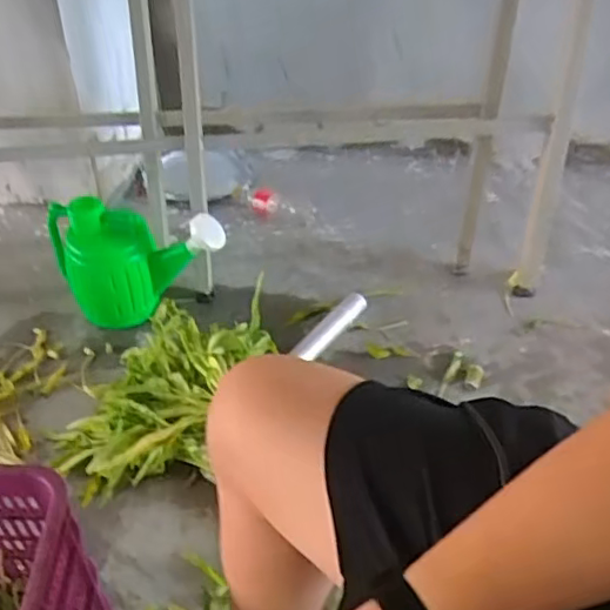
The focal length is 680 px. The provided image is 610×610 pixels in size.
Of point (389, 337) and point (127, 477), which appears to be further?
point (389, 337)

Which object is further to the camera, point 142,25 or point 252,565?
point 142,25

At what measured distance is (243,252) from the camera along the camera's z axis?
166.7cm

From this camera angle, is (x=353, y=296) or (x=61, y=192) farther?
(x=61, y=192)

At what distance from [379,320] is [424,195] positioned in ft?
1.756

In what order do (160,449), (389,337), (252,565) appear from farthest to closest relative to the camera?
(389,337) > (160,449) > (252,565)

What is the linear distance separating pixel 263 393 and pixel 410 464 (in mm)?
125

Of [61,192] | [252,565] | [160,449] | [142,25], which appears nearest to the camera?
[252,565]

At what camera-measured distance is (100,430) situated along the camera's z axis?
3.746ft

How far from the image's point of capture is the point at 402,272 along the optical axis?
1628 mm

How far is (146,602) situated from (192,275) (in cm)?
86.8

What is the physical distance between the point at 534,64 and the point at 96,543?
1220mm

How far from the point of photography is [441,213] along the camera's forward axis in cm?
185.4

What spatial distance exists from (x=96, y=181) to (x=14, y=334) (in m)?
0.454

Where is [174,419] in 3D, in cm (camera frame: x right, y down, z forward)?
(-21.9, 19.1, 110.6)

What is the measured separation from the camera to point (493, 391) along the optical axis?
136.5cm

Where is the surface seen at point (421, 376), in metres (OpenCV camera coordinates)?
(0.218, 0.143, 1.345)

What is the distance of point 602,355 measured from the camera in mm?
1407

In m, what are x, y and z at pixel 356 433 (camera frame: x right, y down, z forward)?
(0.036, 0.093, 0.491)

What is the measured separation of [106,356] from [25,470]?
0.710m

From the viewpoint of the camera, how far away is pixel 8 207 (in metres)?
1.731

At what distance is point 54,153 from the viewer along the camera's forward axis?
4.517 feet

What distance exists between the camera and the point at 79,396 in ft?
4.185
